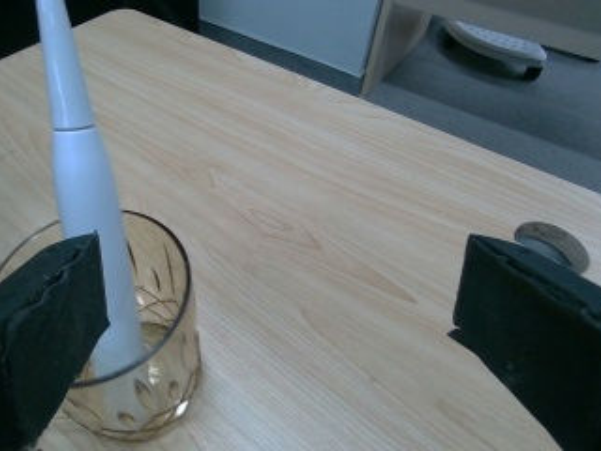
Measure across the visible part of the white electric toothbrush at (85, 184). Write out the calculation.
Real span ≈ 2.1 cm
Endpoints: (56, 190), (113, 179)
Apparent span = sqrt((113 - 56)^2 + (190 - 179)^2) = 58 px
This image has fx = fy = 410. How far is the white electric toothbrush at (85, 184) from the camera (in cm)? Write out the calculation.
Distance from the camera = focal length * real span / apparent span = 410 * 2.1 / 58 = 14.8 cm
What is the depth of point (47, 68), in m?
0.140
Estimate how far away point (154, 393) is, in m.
0.163
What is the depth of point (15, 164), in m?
0.339
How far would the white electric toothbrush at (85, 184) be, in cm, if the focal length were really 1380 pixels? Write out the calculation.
Distance from the camera = focal length * real span / apparent span = 1380 * 2.1 / 58 = 50.0 cm
